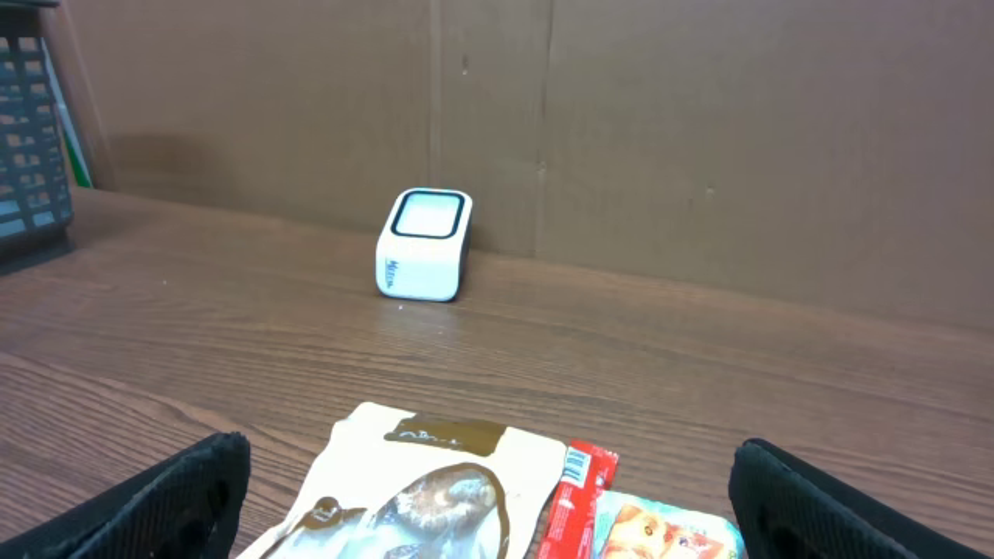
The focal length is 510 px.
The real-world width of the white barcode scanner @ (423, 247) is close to 93 millimetres.
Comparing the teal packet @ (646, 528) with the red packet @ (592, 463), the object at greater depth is the red packet.
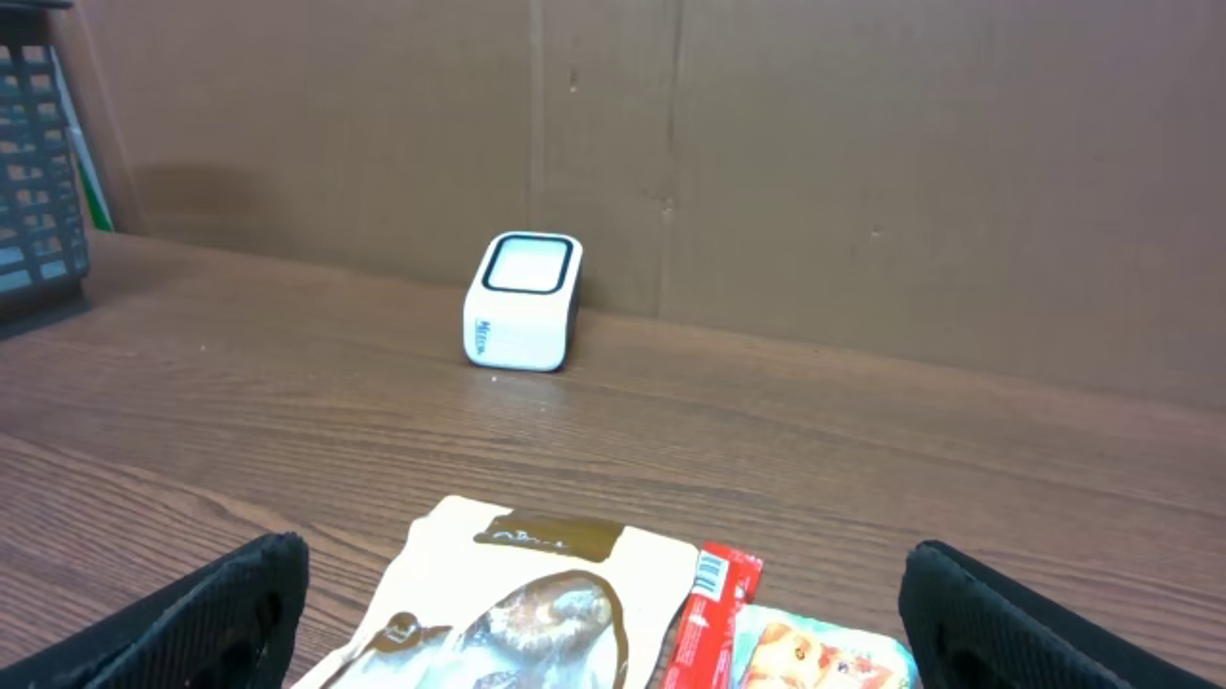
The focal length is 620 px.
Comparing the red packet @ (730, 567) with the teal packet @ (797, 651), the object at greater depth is the red packet.
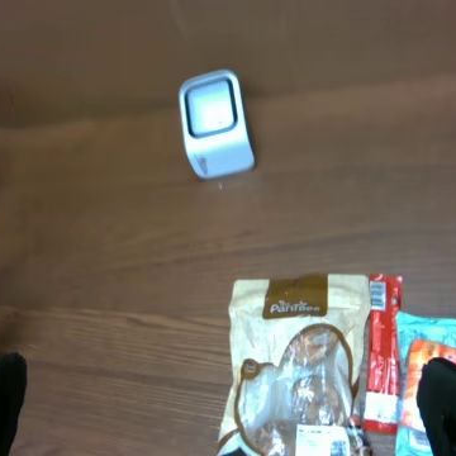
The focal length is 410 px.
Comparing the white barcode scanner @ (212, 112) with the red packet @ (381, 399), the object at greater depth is the white barcode scanner.
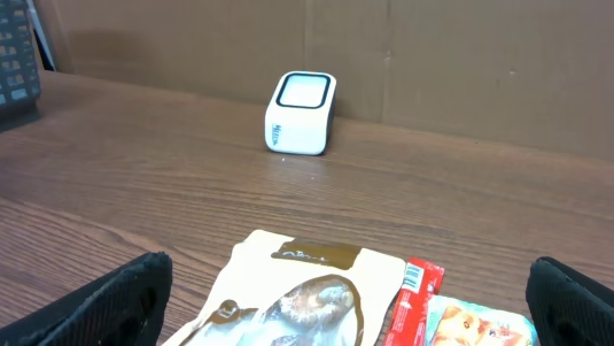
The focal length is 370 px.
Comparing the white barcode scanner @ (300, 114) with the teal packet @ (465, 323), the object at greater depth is the white barcode scanner.
